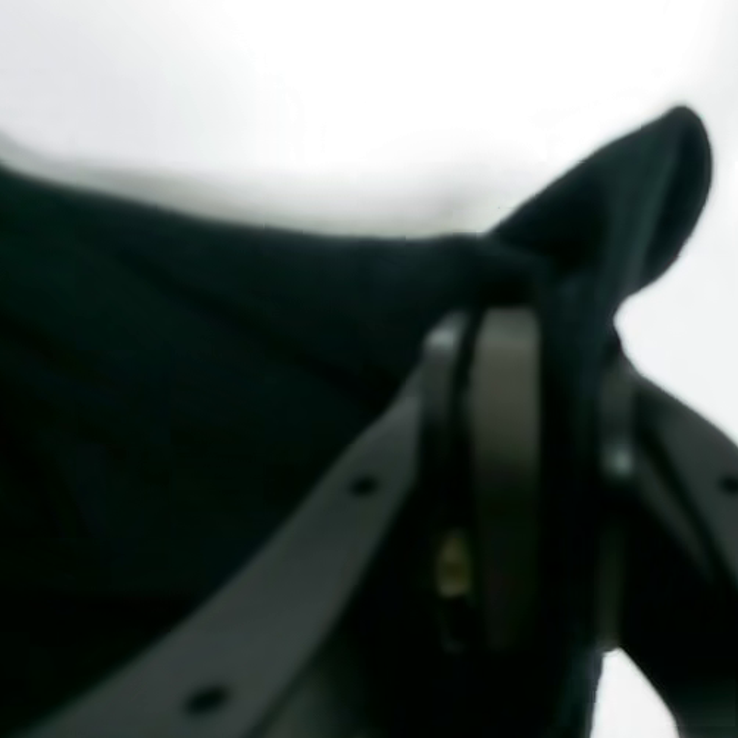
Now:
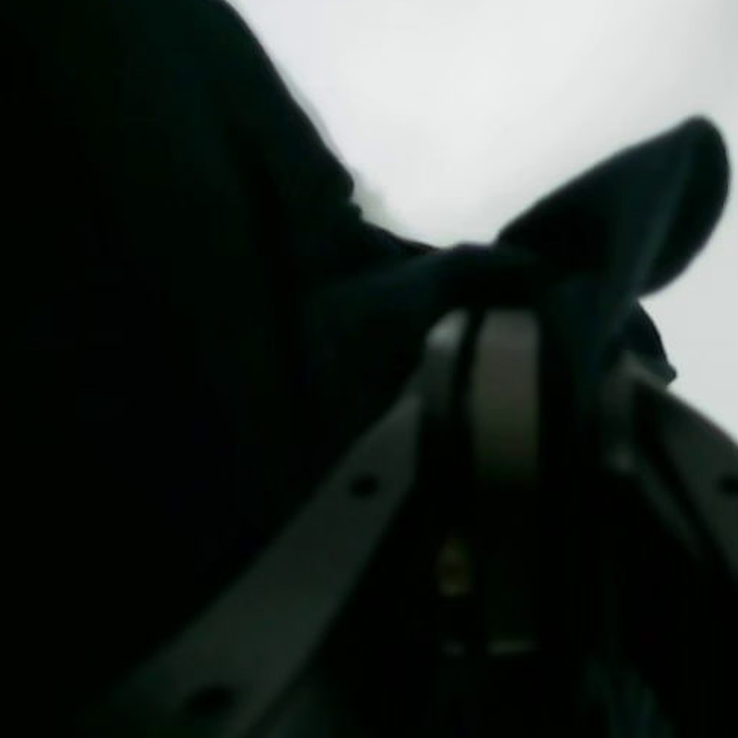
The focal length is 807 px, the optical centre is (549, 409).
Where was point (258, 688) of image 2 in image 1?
on the gripper
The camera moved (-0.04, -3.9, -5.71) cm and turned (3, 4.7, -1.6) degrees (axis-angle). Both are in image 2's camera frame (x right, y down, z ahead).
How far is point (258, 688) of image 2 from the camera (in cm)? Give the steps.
In image 1: it moves with the camera, so can't triangulate
Depth ≈ 6.0 cm
